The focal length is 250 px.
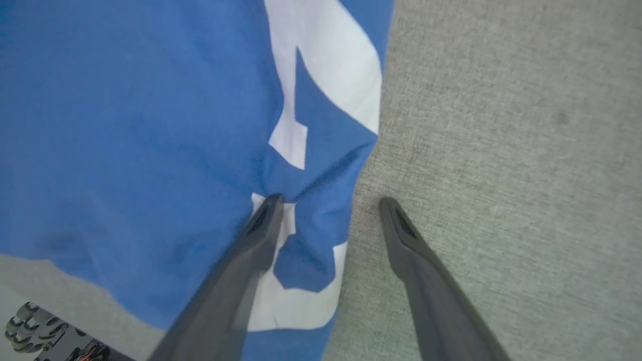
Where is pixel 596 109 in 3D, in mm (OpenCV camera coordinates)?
(101, -25, 86)

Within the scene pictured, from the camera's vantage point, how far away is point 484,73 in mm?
91

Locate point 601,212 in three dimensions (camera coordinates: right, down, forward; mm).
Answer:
(104, 12, 87)

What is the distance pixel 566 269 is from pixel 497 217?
0.033 m

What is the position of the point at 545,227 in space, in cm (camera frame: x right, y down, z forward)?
(8.4, 1.8, 9.0)

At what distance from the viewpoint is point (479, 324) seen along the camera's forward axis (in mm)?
55

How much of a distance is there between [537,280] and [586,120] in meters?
0.062

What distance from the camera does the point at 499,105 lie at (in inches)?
3.57

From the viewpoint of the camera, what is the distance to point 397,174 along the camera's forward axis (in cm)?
9.6

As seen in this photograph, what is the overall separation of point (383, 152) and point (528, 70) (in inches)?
2.39

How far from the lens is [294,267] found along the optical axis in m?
0.103

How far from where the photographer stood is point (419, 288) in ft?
0.231

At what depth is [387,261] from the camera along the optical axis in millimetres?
99

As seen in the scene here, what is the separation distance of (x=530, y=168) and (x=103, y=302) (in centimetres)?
21.2

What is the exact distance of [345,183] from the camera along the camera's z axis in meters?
0.094

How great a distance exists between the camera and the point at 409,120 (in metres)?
0.095

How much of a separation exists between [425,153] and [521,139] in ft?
0.114

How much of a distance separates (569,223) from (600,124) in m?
0.038
